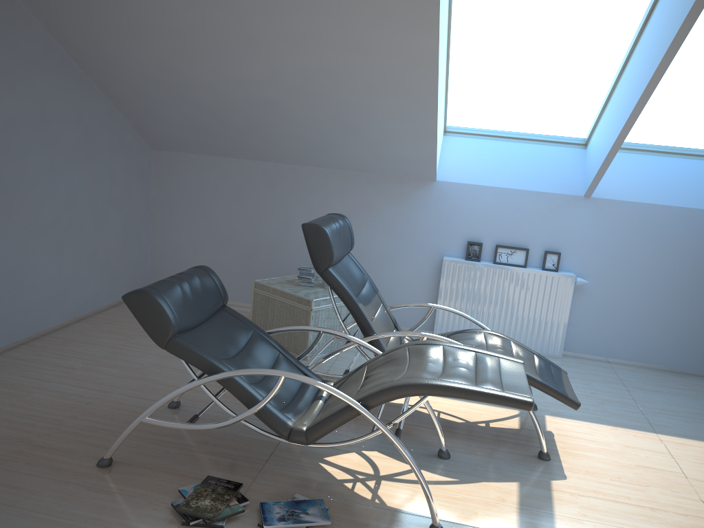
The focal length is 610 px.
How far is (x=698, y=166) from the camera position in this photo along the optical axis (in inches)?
216

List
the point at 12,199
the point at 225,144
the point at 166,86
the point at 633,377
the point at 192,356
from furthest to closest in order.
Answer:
the point at 225,144 → the point at 633,377 → the point at 166,86 → the point at 12,199 → the point at 192,356

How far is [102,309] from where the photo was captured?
569cm

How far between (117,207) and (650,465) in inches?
190

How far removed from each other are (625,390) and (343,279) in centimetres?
272

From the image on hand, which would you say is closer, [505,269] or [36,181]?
[36,181]

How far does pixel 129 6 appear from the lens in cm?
406

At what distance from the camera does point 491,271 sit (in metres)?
5.64

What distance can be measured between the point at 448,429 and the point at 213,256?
3303mm

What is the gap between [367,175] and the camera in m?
5.84

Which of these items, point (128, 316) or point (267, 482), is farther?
point (128, 316)

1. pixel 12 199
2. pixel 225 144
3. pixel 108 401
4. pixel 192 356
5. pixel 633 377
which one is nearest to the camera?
pixel 192 356

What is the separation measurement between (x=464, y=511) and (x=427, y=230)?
317 centimetres

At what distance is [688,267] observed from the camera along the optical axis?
17.8 ft

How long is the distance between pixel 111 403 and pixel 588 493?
2890 millimetres

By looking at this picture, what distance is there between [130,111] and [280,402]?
3524 mm

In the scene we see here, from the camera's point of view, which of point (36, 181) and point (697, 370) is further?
point (697, 370)

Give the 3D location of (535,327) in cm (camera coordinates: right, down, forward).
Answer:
(171, 59, 565)

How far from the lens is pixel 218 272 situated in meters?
6.30

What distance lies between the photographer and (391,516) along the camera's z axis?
296 cm

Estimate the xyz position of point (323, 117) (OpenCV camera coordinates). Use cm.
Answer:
(-23, -120, 499)

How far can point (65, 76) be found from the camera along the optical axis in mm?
4769

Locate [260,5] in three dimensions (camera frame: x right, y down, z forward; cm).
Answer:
(-57, -162, 381)
